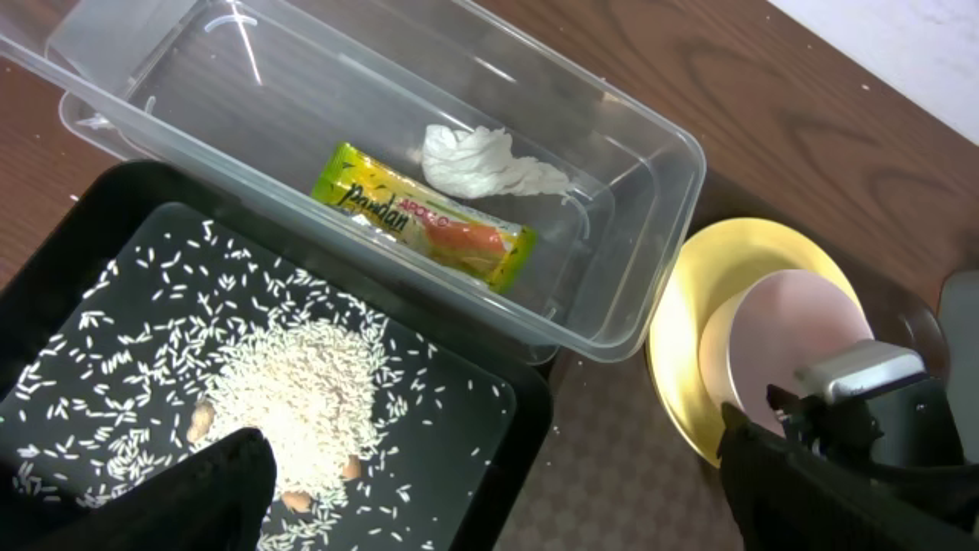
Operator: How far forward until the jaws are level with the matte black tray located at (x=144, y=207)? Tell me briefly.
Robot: Around 19.9 centimeters forward.
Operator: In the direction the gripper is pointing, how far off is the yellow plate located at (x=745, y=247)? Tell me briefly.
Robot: 27.0 centimeters or so.
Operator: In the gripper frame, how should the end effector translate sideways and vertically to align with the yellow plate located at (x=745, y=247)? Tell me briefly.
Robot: It's 18.7 centimeters right and 7.1 centimeters down.
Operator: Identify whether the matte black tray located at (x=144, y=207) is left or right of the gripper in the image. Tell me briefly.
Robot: Left!
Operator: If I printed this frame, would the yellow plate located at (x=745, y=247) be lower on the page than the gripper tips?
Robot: No.
